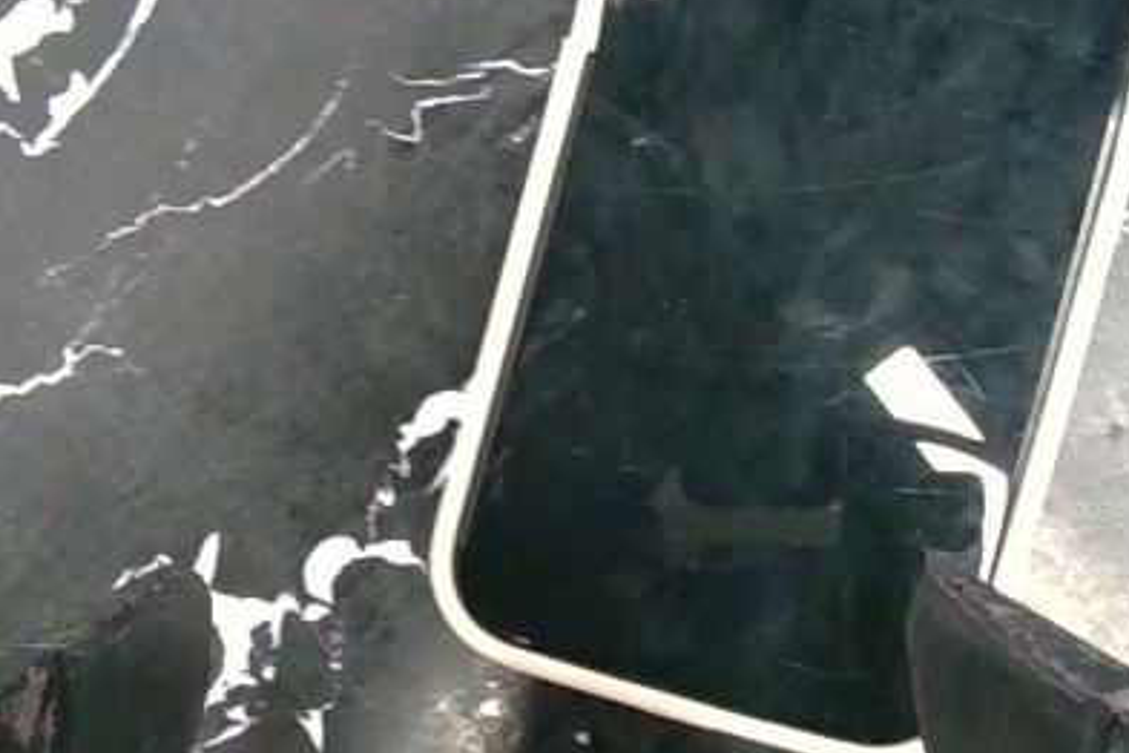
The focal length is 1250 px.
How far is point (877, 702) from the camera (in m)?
0.171
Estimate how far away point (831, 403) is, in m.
0.169
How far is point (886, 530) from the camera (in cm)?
16.8
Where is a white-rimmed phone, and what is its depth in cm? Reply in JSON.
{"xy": [857, 79], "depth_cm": 16.7}
